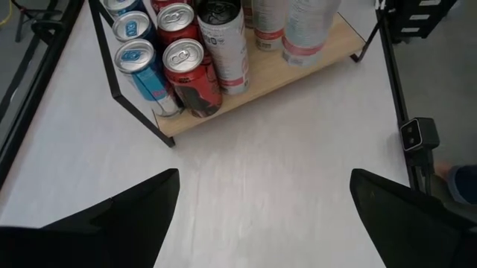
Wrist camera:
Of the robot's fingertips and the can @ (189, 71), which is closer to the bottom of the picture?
The robot's fingertips

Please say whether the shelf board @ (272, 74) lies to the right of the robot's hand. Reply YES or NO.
YES

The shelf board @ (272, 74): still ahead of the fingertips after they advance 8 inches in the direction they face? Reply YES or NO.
YES

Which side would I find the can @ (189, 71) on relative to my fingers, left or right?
Left

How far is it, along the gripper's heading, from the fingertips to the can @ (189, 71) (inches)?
8.4 inches

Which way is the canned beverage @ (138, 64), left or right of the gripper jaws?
Left

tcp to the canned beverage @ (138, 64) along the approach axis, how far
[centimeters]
21.3 centimeters

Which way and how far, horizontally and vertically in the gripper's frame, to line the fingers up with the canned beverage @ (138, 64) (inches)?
5.4 inches to the left, then 1.5 inches up

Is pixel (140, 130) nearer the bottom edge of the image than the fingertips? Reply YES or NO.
NO

